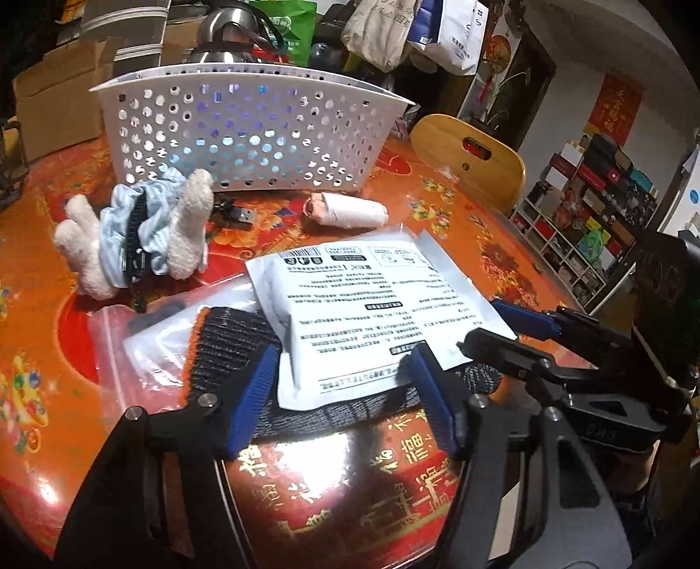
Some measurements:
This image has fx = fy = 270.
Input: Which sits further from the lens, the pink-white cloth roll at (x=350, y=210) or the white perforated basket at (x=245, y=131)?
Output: The pink-white cloth roll
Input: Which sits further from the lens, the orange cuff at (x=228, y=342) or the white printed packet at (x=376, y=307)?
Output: The white printed packet
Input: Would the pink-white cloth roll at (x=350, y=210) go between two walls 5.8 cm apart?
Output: Yes
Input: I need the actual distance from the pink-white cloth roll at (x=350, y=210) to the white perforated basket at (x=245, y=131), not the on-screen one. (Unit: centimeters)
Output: 11.4 cm
